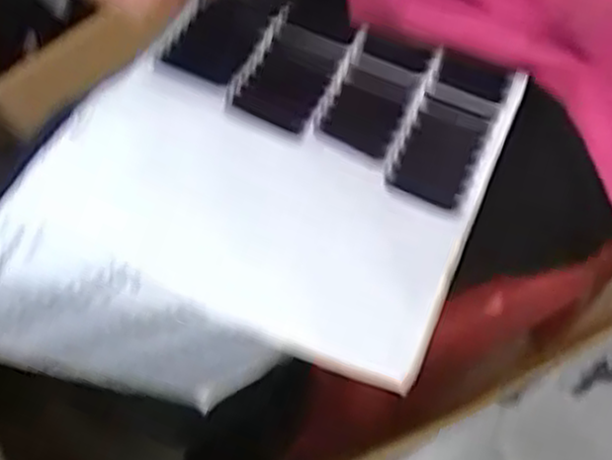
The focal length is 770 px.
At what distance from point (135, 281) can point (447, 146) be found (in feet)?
0.51

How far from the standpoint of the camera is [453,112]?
37.3cm

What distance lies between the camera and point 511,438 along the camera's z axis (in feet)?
2.00

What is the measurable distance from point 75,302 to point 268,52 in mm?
152

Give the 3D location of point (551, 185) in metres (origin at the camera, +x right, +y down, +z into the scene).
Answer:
(0.128, -0.023, 0.407)

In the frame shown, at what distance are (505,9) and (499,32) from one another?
0.038 ft

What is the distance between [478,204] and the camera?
0.35 meters

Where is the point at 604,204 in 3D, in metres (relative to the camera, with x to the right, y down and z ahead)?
(0.162, -0.013, 0.423)

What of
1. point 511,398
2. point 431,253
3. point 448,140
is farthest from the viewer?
point 511,398

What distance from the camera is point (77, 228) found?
1.049 ft

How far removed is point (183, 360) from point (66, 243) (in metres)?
0.09

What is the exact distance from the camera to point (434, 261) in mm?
329

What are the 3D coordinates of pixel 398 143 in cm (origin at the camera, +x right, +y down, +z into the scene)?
(4.3, -3.9, 36.2)

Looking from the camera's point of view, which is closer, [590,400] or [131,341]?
[131,341]

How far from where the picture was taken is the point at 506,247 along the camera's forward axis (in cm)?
40.4

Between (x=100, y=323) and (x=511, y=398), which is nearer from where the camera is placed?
(x=100, y=323)

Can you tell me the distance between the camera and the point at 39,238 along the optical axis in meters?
0.31

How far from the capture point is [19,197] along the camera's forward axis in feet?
1.02

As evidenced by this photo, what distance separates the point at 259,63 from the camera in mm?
379

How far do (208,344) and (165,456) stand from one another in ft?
1.43

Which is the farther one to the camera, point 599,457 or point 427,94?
point 599,457

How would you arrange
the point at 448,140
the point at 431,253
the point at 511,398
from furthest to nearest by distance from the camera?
the point at 511,398 > the point at 448,140 > the point at 431,253

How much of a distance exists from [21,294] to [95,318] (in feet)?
0.11
